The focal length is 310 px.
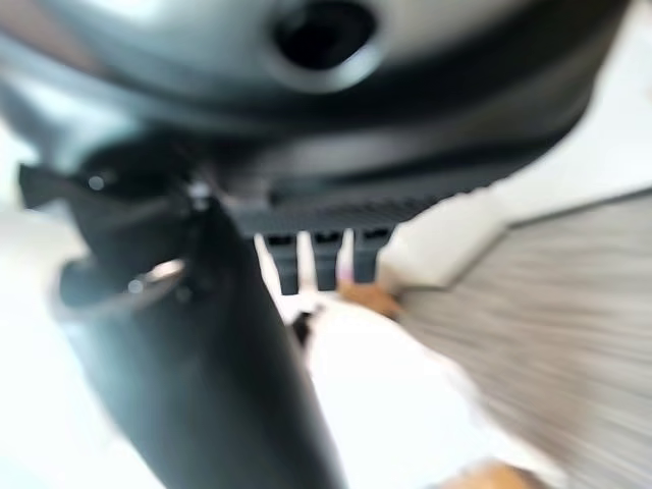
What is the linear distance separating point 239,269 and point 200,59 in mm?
39

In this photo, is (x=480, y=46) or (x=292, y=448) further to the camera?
(x=292, y=448)

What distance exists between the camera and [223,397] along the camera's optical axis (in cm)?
6.4

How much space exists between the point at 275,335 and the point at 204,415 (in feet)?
0.071

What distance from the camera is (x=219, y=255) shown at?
0.206ft

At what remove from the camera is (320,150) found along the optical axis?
50 millimetres

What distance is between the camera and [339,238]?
0.120 meters

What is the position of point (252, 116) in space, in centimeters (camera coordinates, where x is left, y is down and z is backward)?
(1.1, -2.0, -4.5)

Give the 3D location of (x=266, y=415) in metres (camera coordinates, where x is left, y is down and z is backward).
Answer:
(0.014, 0.037, -0.071)

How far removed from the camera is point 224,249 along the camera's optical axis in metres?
0.064

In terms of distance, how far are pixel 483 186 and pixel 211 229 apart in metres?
0.054

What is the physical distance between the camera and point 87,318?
2.14 inches

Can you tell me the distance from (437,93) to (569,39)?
0.018 metres

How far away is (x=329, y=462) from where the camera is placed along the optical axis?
0.287ft

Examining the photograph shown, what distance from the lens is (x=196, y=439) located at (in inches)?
2.58

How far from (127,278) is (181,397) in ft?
0.085

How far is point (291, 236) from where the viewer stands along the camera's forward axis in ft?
0.381

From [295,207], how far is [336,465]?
80mm

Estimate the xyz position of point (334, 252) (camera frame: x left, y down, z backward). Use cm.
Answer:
(-0.4, -0.1, -12.7)

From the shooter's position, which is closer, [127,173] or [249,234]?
[127,173]

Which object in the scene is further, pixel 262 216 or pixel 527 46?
pixel 262 216
